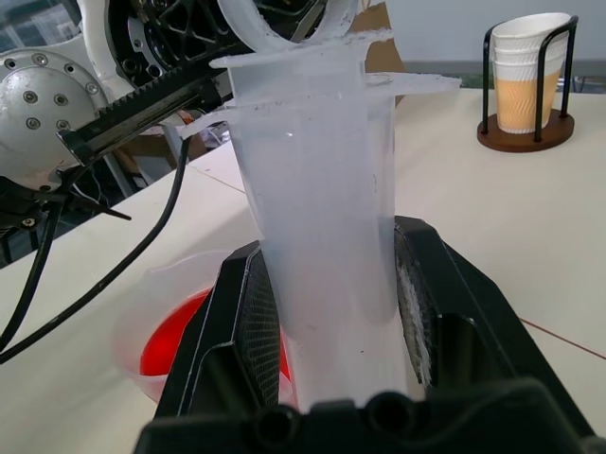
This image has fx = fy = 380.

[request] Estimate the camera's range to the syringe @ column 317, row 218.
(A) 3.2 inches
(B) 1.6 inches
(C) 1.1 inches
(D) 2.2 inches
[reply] (A)
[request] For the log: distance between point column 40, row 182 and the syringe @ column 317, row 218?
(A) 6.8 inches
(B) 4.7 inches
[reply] (A)
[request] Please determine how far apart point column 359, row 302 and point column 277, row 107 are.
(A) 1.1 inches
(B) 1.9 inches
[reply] (B)
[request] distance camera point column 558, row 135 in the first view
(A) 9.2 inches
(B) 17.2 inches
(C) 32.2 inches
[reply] (B)
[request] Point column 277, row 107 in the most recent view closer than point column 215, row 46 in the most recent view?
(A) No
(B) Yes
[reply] (B)
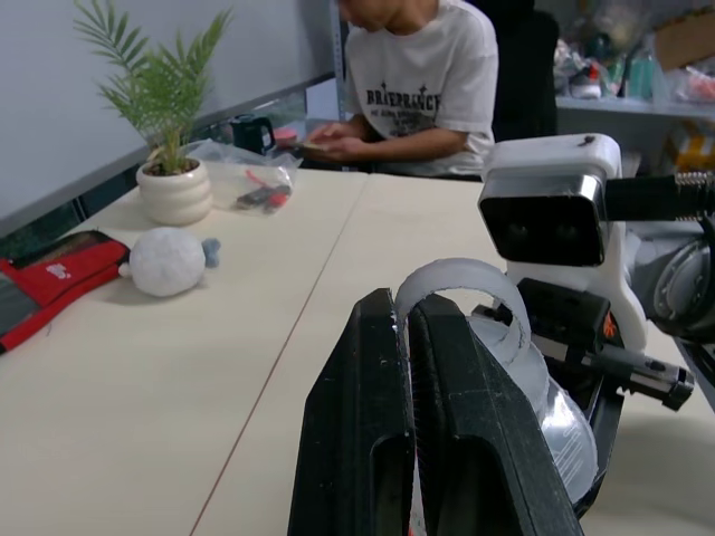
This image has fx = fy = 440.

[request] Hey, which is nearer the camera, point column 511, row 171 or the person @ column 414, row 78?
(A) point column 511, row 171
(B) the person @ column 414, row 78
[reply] (A)
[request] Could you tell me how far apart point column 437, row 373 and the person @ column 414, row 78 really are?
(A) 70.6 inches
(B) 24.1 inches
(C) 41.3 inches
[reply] (C)
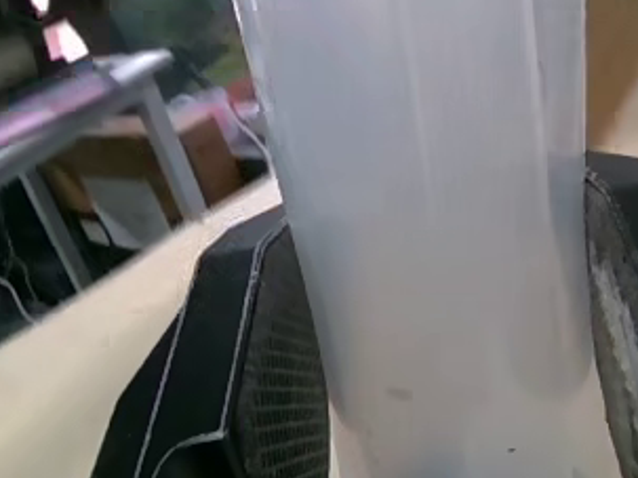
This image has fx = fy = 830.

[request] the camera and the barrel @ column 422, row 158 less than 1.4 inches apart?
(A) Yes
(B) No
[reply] (B)
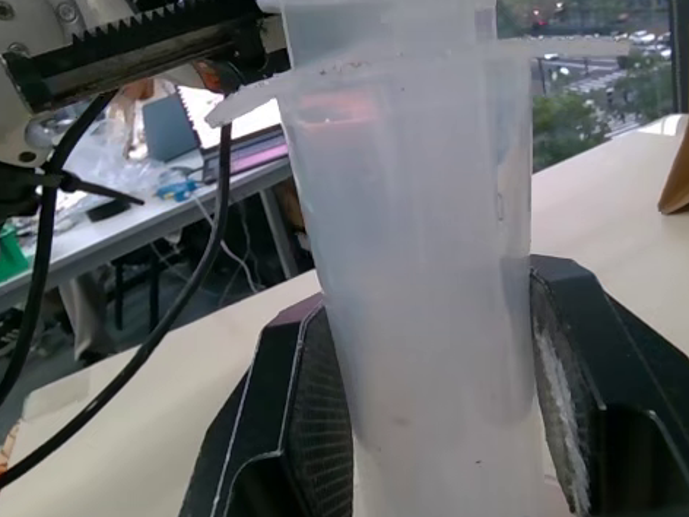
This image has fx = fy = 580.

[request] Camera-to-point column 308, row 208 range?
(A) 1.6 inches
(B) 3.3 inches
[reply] (B)
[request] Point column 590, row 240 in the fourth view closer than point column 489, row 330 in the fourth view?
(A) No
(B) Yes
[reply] (A)
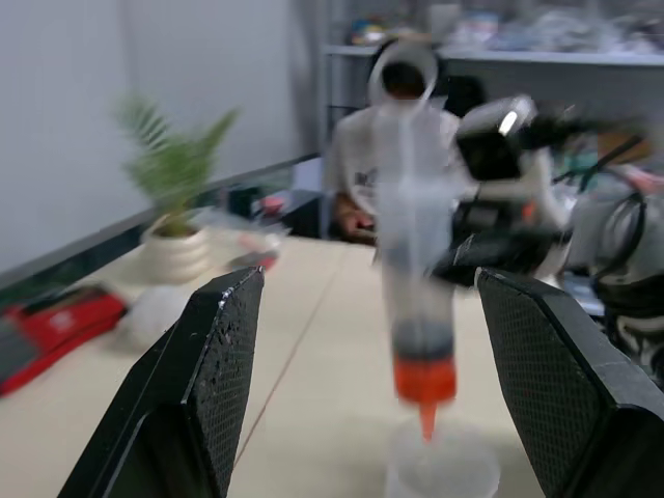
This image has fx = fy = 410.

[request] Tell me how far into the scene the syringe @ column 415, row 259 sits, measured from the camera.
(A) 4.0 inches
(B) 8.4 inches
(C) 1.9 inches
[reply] (B)
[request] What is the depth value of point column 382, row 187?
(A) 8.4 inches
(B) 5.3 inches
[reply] (A)
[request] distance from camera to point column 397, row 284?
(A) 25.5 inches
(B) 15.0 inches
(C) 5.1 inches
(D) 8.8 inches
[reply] (D)
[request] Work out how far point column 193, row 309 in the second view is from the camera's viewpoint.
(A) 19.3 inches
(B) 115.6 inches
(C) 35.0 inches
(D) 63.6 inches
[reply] (A)
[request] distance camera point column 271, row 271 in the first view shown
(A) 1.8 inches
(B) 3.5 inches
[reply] (B)
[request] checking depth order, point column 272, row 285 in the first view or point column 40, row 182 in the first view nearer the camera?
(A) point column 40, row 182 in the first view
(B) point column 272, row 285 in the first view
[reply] (B)
